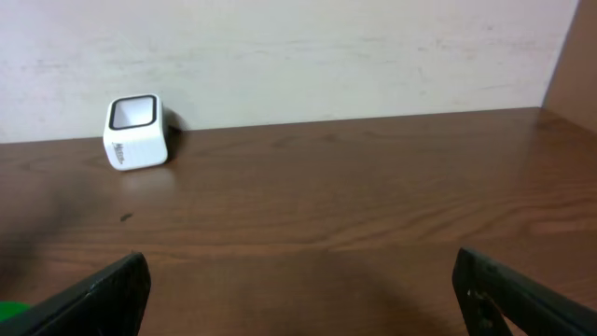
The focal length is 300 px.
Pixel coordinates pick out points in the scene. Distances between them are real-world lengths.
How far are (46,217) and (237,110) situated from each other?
34.0 centimetres

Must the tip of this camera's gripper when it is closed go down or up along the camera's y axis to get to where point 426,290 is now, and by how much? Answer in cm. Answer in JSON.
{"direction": "down", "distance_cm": 7.6}

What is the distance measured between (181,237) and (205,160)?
0.590ft

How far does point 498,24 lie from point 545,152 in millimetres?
241

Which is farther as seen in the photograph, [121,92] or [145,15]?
[121,92]

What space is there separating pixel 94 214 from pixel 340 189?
32.3 cm

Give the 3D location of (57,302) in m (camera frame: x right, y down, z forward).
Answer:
(-0.051, 0.029, 0.065)

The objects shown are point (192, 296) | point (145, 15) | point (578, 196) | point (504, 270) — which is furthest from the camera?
point (145, 15)

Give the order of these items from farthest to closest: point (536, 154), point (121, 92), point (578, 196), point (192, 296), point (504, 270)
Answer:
point (121, 92) > point (536, 154) > point (578, 196) > point (192, 296) > point (504, 270)

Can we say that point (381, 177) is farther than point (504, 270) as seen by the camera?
Yes

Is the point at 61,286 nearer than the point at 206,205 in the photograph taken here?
Yes

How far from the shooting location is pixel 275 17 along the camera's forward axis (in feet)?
1.670

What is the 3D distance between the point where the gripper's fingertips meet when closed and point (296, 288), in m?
0.200

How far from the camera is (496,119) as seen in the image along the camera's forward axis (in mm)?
579

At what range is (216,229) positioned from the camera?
0.354 m

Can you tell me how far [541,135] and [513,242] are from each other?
0.306 m

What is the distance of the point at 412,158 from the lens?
0.467 meters

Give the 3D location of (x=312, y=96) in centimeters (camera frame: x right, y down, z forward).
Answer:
(3.1, -13.5, 58.3)

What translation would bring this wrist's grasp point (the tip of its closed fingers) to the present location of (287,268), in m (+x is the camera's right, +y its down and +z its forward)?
(-0.008, 0.066, 0.205)

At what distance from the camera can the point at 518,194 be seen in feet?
1.244

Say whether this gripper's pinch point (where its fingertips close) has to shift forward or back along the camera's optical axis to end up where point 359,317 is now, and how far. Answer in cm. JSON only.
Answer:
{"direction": "forward", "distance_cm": 15.5}

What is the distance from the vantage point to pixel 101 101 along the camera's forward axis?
1.867 ft

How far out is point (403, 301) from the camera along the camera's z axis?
260mm

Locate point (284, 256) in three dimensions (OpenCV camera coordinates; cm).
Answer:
(-1.1, 9.2, 31.3)

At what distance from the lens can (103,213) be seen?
39.1cm

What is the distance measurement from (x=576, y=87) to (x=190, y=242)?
27.36 inches

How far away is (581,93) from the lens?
53.4cm
